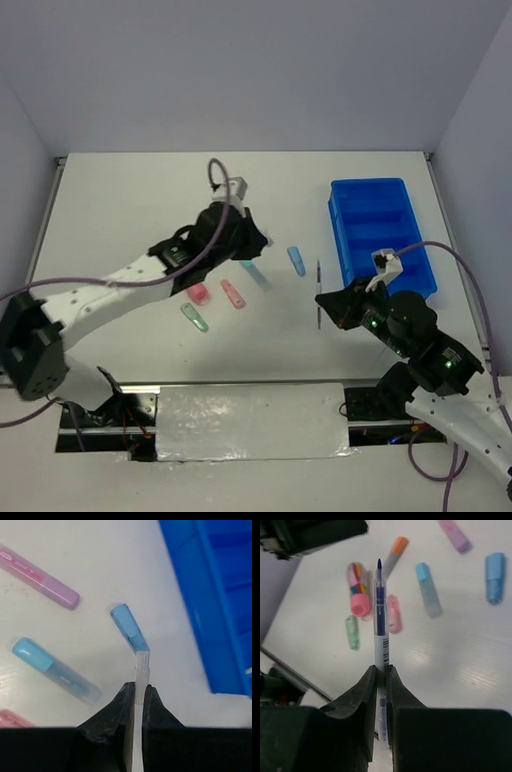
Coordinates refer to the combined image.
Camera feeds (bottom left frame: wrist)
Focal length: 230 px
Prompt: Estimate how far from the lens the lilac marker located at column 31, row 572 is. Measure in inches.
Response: 10.9 inches

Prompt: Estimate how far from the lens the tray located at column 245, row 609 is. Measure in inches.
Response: 17.9 inches

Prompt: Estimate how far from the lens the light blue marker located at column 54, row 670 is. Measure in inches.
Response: 11.2 inches

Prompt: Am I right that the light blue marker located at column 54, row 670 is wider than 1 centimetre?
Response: yes

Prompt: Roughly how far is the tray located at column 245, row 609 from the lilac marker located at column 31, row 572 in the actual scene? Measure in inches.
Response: 14.7 inches

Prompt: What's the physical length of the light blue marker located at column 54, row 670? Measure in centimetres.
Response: 12.1 centimetres

